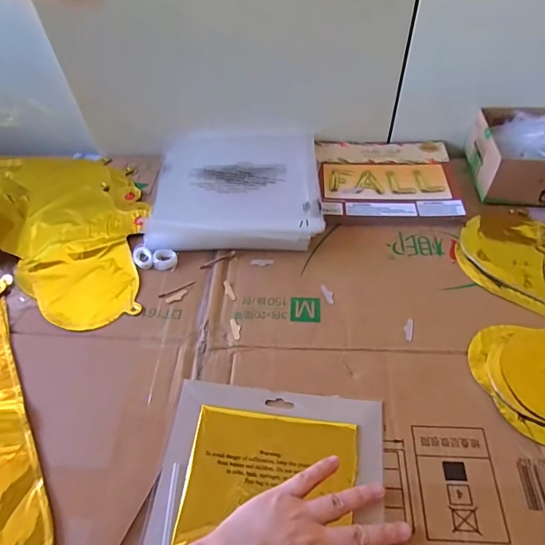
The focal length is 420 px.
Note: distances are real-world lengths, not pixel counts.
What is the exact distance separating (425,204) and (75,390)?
0.47m

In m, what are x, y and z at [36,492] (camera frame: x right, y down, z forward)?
(-0.205, 0.191, 0.366)

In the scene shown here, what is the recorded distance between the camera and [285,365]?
43.3cm

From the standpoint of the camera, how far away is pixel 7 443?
1.282 ft

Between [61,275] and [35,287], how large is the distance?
0.03m

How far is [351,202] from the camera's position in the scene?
0.57m

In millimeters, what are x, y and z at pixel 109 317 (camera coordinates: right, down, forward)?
(-184, 50, 475)

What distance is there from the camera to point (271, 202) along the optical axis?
0.55 m

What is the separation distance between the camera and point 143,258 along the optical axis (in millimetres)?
527

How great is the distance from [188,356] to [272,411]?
4.24 inches

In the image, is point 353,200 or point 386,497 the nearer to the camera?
point 386,497

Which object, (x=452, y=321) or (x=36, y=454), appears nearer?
(x=36, y=454)

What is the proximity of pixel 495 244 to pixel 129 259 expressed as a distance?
457 millimetres

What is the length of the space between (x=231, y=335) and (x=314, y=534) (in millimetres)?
204

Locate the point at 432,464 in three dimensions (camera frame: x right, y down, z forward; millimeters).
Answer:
(141, 170, 373)

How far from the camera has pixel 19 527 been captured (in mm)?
349

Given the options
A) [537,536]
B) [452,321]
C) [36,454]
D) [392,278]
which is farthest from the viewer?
[392,278]

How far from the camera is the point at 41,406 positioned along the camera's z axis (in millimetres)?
415

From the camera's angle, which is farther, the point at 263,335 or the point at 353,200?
the point at 353,200

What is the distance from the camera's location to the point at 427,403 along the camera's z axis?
0.40 meters

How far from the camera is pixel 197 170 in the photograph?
0.61m

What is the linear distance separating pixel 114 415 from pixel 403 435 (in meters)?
0.27

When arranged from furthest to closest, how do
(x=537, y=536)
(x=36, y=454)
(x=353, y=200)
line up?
(x=353, y=200), (x=36, y=454), (x=537, y=536)
